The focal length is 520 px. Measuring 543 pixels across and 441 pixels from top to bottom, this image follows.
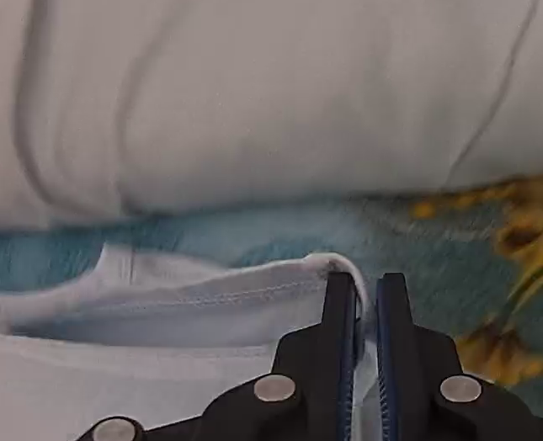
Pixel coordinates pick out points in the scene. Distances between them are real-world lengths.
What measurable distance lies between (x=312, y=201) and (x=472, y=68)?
0.083 m

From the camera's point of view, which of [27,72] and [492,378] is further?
[27,72]

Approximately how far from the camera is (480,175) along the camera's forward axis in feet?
0.536

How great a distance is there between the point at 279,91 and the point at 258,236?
6.3 centimetres

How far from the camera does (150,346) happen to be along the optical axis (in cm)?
20.7

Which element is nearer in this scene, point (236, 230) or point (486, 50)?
point (486, 50)

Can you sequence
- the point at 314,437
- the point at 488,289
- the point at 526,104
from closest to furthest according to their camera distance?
the point at 314,437, the point at 526,104, the point at 488,289

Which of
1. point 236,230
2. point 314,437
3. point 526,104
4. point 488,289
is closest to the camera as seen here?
point 314,437

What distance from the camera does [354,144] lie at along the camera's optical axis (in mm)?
164

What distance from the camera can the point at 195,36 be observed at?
0.601ft

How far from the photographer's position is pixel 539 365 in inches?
6.23

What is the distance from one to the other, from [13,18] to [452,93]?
0.208 m

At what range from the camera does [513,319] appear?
16.5 cm

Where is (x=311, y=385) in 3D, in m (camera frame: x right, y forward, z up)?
(0.006, 0.088, -0.029)

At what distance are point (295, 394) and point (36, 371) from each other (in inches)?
7.60

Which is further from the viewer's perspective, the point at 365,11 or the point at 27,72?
the point at 27,72

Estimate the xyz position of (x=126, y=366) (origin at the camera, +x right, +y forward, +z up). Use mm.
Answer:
(-61, 206, -62)

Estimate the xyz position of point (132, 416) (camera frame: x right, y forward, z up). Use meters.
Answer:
(-0.060, 0.203, -0.083)

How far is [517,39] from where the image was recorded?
13.9 centimetres

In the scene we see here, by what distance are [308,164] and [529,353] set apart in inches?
4.02

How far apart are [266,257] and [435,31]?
107mm

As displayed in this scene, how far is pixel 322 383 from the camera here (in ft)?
0.289

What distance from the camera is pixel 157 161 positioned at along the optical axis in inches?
7.46
